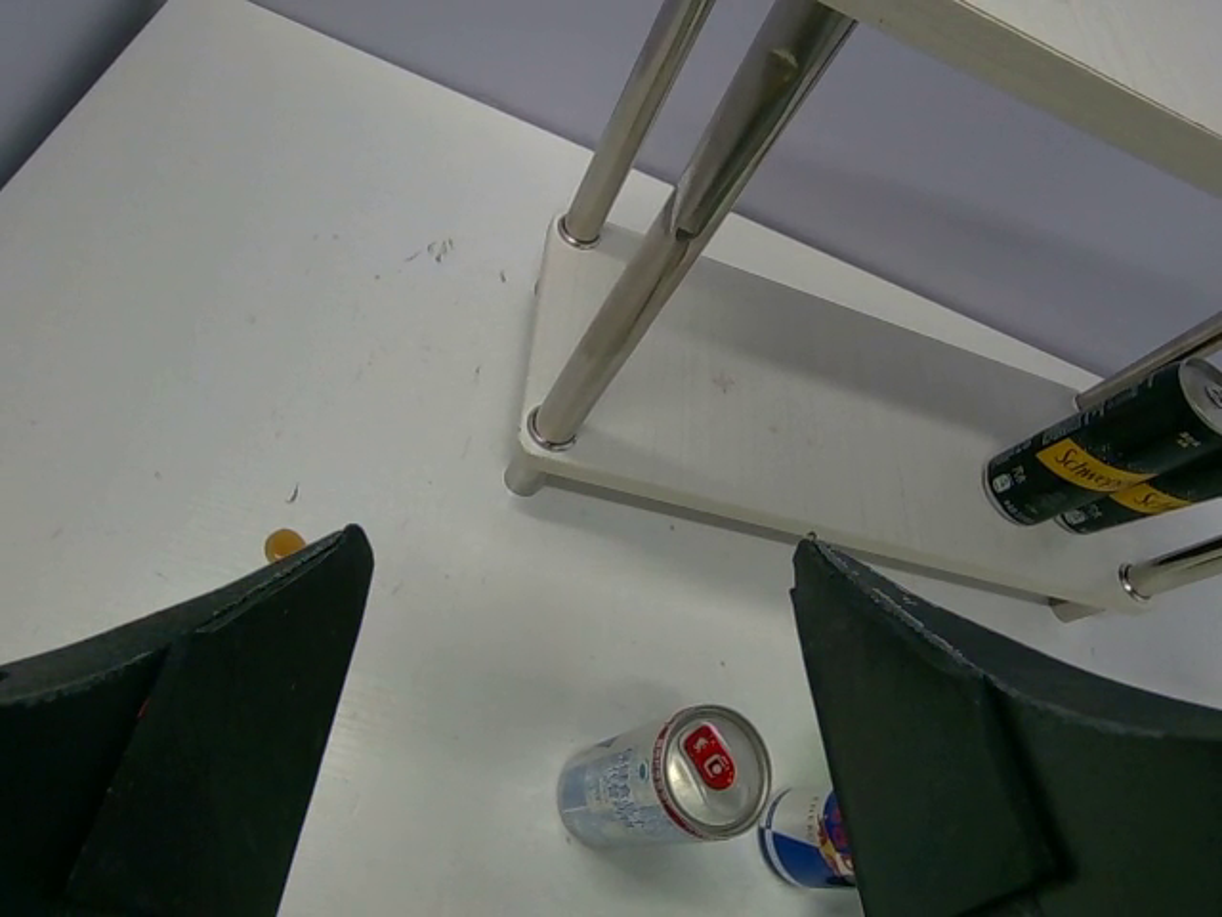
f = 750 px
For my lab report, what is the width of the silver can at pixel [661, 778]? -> About 2 inches.
